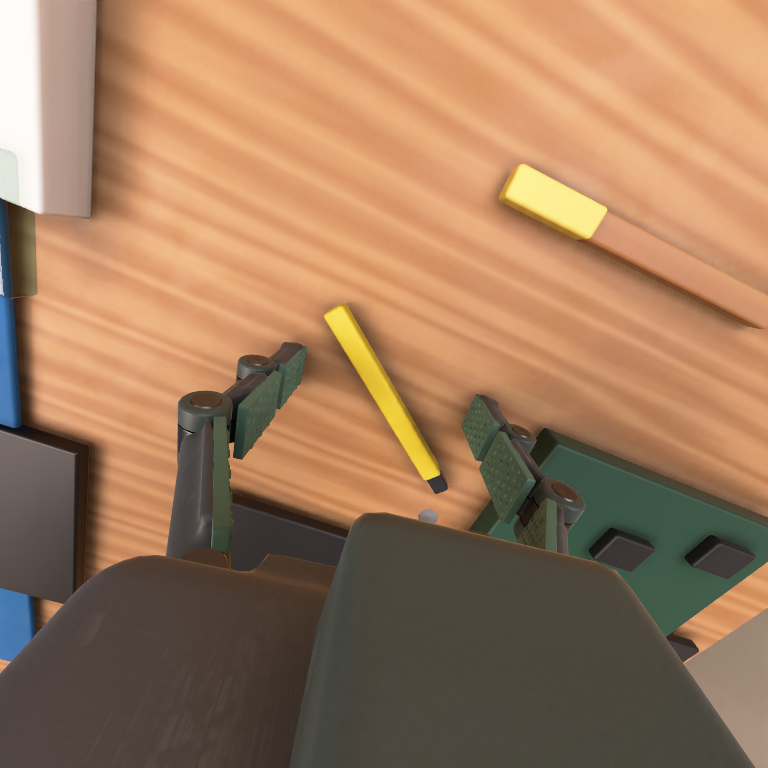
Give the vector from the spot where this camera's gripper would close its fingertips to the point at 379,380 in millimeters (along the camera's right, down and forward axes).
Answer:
(-4, -10, -2)

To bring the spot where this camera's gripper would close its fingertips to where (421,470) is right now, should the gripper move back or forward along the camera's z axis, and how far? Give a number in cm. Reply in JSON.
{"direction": "forward", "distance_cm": 2.2}

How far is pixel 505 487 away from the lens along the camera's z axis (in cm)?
13.1

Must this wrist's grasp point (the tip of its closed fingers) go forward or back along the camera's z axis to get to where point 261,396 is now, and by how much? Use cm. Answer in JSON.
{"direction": "back", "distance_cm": 5.3}

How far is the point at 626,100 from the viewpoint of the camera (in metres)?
0.13

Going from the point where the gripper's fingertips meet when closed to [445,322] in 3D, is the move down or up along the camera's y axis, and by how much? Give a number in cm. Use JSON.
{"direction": "up", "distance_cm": 4.2}

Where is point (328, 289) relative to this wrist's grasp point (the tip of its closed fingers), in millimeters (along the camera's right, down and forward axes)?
(-31, -58, -9)

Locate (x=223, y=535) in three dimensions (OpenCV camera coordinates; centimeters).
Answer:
(-3.5, 3.3, 6.7)

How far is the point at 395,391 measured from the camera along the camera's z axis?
0.18 m

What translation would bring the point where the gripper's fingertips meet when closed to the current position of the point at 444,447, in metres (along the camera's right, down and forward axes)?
(0.037, 0.033, 0.029)

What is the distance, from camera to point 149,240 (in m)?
0.16

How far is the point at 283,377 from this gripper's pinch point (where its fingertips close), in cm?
5.7

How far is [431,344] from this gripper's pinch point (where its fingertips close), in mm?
39

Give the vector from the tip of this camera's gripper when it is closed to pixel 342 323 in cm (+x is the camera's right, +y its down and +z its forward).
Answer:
(-2.3, -3.9, -1.4)

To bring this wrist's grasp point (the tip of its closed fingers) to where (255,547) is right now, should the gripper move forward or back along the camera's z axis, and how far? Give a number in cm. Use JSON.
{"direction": "forward", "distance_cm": 5.3}

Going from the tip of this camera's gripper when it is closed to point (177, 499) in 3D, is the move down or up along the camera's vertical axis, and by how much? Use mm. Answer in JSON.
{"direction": "down", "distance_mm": 21}

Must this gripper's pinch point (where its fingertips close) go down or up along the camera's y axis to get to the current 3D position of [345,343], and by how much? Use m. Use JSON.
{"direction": "up", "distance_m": 0.030}

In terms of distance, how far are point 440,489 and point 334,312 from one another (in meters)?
0.13
